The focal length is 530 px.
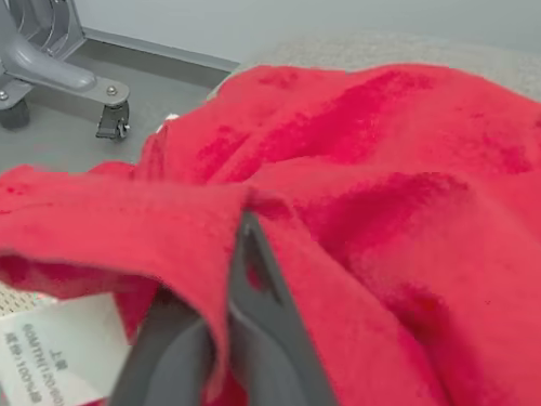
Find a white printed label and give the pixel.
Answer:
[61, 355]

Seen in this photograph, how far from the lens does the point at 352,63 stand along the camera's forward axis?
0.319m

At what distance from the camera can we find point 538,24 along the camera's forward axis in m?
0.598

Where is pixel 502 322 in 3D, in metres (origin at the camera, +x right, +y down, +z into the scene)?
(0.049, 0.025, 0.118)

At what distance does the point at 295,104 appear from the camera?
200 millimetres

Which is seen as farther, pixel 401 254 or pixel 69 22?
pixel 69 22

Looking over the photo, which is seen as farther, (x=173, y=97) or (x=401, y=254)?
(x=173, y=97)

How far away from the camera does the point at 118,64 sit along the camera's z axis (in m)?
0.866

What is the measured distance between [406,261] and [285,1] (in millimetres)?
615

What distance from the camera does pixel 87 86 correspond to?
2.436 feet

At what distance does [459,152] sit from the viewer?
177 mm

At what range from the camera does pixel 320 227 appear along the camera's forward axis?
145mm

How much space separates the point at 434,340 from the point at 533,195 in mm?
66

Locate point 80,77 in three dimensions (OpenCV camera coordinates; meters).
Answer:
(-0.276, -0.184, 0.743)

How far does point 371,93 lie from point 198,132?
6.6 cm

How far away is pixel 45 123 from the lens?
0.808 metres

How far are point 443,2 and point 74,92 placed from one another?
19.87 inches
